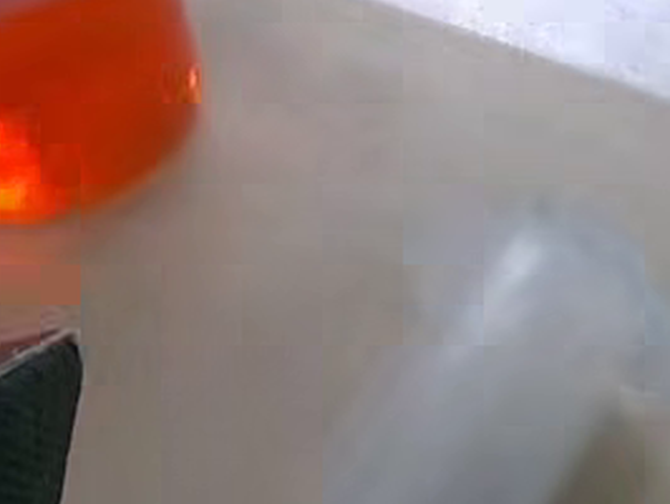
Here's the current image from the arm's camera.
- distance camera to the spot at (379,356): 19 centimeters
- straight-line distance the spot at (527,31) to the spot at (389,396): 13 centimeters
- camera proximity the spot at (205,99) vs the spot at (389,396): the spot at (389,396)
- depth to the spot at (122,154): 24 centimeters
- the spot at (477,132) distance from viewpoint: 24 centimeters
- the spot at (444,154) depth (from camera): 23 centimeters
